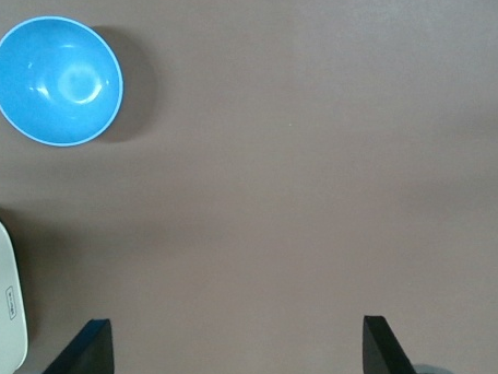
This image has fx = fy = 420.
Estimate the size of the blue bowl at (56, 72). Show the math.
Real span ~ 13.5 cm
Edges: (8, 33), (104, 129)
Span in pixels = sqrt((104 - 8)**2 + (129 - 33)**2) = 136 px
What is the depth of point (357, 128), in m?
0.533
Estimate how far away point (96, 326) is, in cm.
14.1
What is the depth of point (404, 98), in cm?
52.9
